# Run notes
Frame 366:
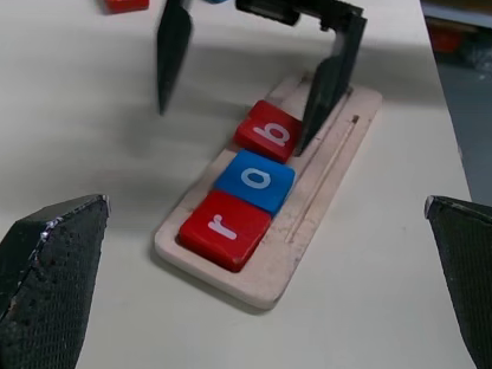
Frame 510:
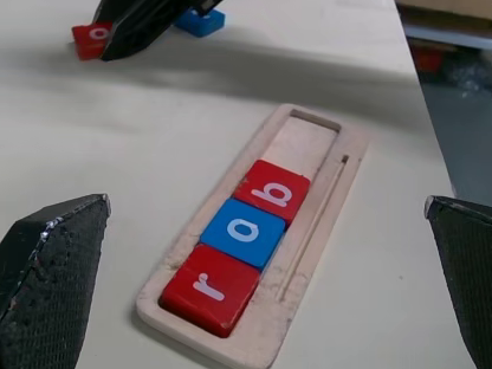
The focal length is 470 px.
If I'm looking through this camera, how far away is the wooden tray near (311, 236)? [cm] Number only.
22.8
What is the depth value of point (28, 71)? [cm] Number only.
30.3
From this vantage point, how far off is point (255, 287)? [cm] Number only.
19.7
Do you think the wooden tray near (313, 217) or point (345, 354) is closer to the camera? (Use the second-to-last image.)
point (345, 354)
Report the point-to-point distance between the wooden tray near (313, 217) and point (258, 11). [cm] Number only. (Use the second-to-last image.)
10.6
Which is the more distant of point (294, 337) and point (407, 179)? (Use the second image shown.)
point (407, 179)
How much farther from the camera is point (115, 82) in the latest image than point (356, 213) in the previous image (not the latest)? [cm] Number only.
7.0
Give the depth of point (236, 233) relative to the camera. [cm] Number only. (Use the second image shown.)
21.4
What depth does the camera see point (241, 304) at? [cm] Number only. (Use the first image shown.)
19.3
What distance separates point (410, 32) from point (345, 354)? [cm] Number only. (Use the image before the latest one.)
28.0
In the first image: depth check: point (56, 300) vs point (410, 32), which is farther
point (410, 32)
